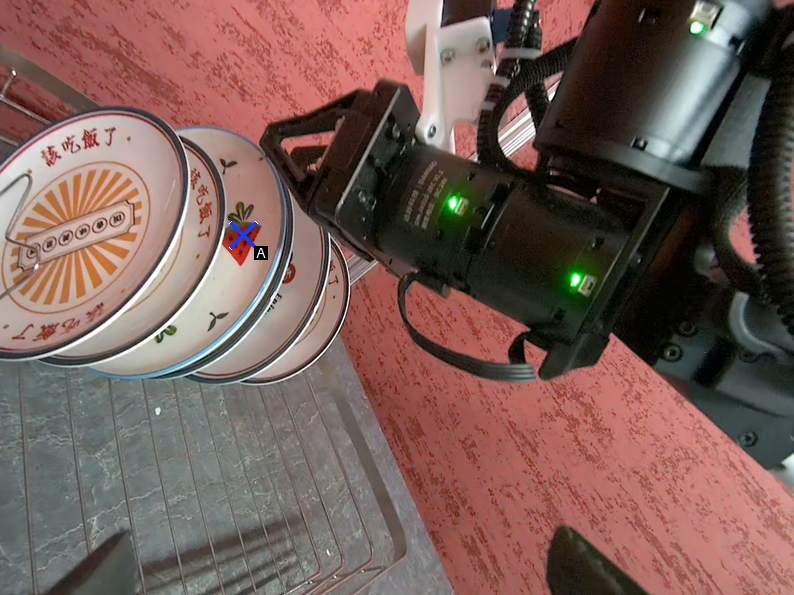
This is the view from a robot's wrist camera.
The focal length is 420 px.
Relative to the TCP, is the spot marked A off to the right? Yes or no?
No.

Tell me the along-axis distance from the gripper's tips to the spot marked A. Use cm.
24.8 cm.

